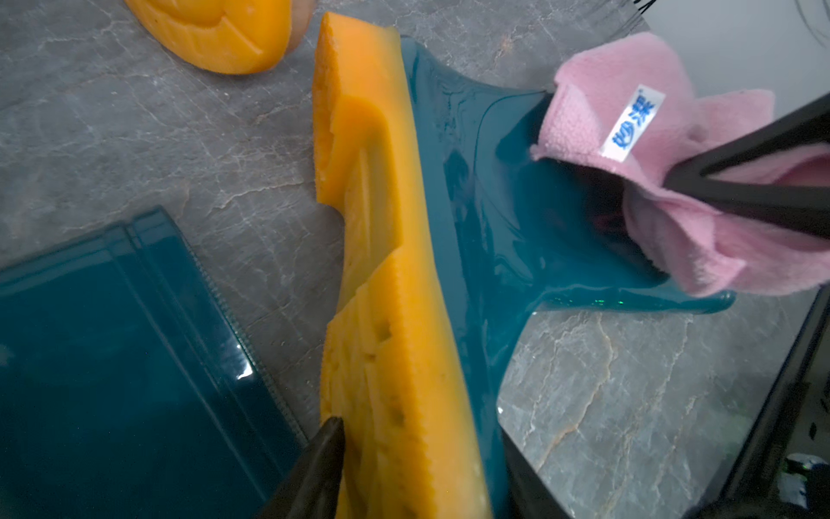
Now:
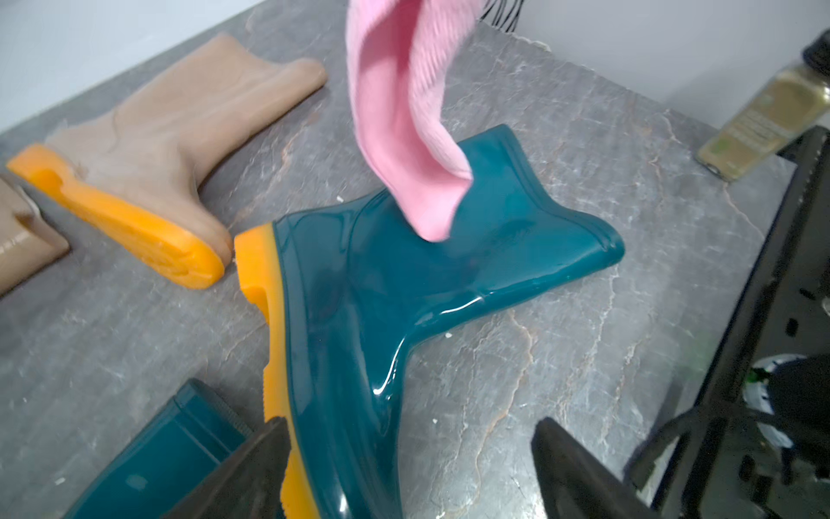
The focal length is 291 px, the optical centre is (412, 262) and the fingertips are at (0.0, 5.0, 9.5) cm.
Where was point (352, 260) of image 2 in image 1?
[479, 155]
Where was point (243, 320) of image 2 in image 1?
[264, 162]
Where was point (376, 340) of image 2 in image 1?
[499, 287]
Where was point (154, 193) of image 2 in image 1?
out of view
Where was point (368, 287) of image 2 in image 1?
[497, 204]
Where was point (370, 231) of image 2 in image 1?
[505, 135]
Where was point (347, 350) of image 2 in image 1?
[476, 286]
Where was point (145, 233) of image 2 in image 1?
out of view
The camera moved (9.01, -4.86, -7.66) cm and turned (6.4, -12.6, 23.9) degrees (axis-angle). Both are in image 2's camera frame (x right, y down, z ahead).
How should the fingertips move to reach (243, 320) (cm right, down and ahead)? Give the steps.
Match in image 1: (264, 162)
Lens distortion: small
With the camera's turn undone = (264, 162) rotated by (-6.4, 12.6, -23.9) degrees = (320, 252)
Shift in x = 320 - 243 = 77 px
Pixels from centre = 320 - 412 = -92 px
Depth = (focal length * move right - pixels from centre * move ahead) / shift = (291 * 9.01 - (-92) * (-7.66)) / 77 = (2621.91 - 704.72) / 77 = 1917.19 / 77 = 24.9 cm
Right of the camera: about -14.5 cm
Down from the camera: about 4.7 cm
From the fingertips = (right, down, depth) - fingertips = (-14.5, 4.7, 24.9) - (0.0, 5.0, 9.5) = (-14.5, -0.3, 15.4) cm
Between the fingers? no
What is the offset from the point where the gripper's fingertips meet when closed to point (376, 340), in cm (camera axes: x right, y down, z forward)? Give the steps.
Match in image 1: (499, 287)
Lens distortion: small
With the camera's turn undone = (499, 287) rotated by (-6.4, 12.6, -23.9) degrees = (585, 267)
Shift in x = 585 - 376 = 209 px
Pixels from centre = 585 - 412 = 173 px
Depth = (focal length * move right - pixels from centre * move ahead) / shift = (291 * 9.01 - 173 * (-7.66)) / 209 = (2621.91 - (-1325.18)) / 209 = 3947.09 / 209 = 18.9 cm
Right of the camera: about -2.3 cm
Down from the camera: about 4.7 cm
From the fingertips = (right, down, depth) - fingertips = (-2.3, 4.7, 18.9) - (0.0, 5.0, 9.5) = (-2.3, -0.3, 9.4) cm
Between the fingers? no
